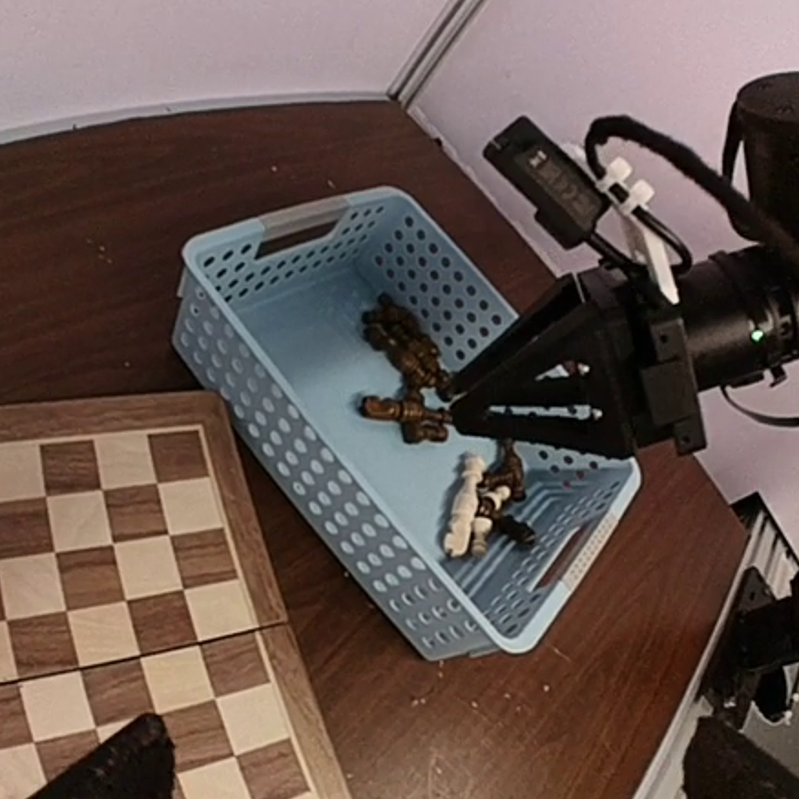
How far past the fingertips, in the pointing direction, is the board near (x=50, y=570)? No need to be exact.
Around 0.14 meters forward.

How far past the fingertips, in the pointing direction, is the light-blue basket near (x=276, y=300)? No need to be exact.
Around 0.38 meters forward.

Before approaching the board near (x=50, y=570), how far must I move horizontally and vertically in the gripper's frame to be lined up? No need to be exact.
The alignment correction needed for the board near (x=50, y=570) in the gripper's frame is 0.18 meters left and 0.07 meters down.

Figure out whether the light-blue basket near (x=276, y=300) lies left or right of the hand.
That's left.

